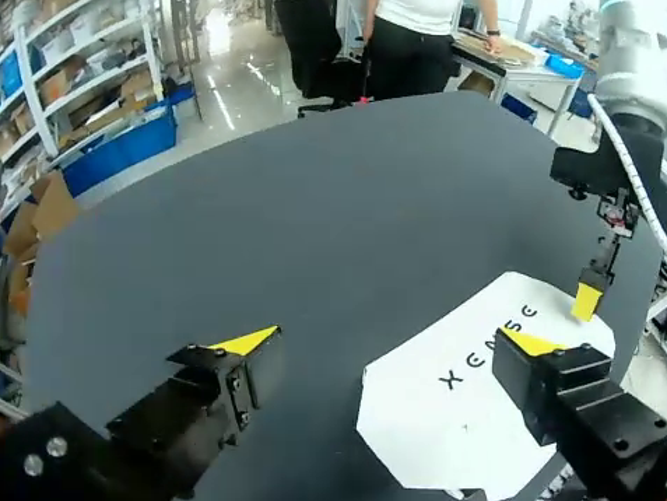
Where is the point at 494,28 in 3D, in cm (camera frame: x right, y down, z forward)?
(72.1, -107.4, 95.8)

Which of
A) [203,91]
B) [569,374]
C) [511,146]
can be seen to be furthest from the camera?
[203,91]

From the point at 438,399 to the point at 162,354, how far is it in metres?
0.292

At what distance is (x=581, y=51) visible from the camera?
232.4 cm

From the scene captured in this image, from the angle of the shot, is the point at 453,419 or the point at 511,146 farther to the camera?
the point at 511,146

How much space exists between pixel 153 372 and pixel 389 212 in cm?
37.1

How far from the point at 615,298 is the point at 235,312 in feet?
1.741

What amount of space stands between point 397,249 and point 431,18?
4.046 ft

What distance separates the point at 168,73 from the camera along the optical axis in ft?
6.361

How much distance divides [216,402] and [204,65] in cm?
427.6

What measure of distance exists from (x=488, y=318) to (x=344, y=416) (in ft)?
0.573

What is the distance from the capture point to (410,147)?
0.500 m

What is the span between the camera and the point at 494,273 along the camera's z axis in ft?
1.096

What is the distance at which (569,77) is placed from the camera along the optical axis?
3.750 ft

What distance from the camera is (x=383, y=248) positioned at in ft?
1.197

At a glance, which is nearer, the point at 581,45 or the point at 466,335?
the point at 466,335

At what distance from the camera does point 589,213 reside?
0.397m

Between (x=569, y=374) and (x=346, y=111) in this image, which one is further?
(x=346, y=111)

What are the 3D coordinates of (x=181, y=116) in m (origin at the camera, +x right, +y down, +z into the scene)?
(-1.353, -1.080, 2.086)

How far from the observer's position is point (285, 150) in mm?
499

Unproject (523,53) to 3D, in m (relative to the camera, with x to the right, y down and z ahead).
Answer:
(0.965, -1.055, 1.061)

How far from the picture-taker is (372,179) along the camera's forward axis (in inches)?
17.51

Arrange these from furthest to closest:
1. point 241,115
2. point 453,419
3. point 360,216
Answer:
point 241,115
point 360,216
point 453,419
